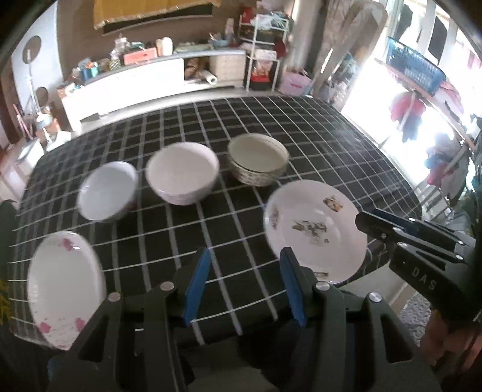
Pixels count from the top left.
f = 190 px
Check whether the small patterned bowl at (258, 158) measures more than 200 millimetres from side to side. -> No
Next, the distance between the plain white bowl at (183, 172) and the small patterned bowl at (258, 158). (in millimetres) Number only. -> 129
